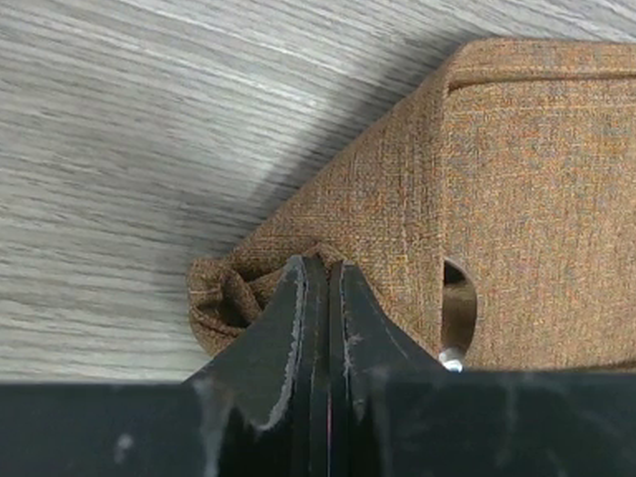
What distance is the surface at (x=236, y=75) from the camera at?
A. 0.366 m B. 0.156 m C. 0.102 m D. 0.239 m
B.
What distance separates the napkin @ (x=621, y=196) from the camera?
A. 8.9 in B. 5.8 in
A.
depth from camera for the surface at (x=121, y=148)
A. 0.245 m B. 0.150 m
B.
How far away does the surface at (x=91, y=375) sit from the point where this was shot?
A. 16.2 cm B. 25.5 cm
A.
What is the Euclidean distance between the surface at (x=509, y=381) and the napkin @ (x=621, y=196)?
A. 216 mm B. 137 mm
A.
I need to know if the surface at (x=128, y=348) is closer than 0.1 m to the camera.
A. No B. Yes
A.
